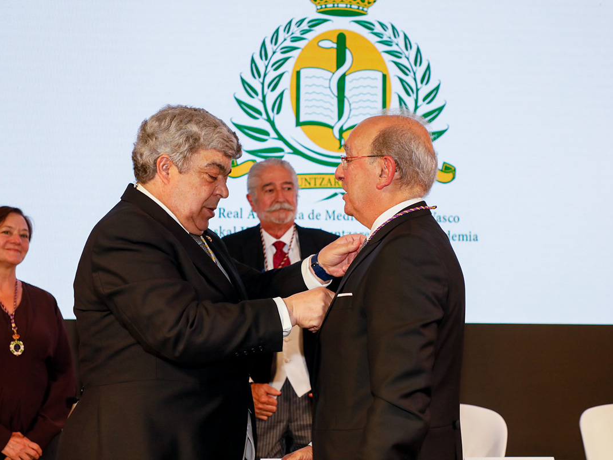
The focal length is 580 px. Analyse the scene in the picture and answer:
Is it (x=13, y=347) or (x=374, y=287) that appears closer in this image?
(x=374, y=287)

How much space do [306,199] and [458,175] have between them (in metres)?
1.09

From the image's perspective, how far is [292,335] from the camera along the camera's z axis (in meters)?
3.18

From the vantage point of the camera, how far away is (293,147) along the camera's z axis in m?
4.10

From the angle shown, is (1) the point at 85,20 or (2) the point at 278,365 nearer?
(2) the point at 278,365

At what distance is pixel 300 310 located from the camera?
175 centimetres

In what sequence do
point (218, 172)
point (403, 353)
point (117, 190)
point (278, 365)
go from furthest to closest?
1. point (117, 190)
2. point (278, 365)
3. point (218, 172)
4. point (403, 353)

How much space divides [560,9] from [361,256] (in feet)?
11.1

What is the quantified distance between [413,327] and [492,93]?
311 cm

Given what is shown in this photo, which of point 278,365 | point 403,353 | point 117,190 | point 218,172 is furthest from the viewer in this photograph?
point 117,190

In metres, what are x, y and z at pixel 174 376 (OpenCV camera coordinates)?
(-0.39, 0.43, 1.71)

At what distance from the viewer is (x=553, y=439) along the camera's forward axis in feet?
14.2

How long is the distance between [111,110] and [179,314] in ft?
9.32

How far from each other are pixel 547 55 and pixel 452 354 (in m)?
3.24

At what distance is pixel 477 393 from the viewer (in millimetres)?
4316

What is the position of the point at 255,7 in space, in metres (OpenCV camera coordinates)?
(-0.36, -1.57, 4.10)

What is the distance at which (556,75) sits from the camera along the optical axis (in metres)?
4.18

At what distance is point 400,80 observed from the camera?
4.12 metres

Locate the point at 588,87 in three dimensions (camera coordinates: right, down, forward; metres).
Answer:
(2.03, -1.02, 4.19)

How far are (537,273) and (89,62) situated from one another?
3.47m

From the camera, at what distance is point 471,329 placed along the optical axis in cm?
429

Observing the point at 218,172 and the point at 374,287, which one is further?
the point at 218,172

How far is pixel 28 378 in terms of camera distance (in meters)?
3.24
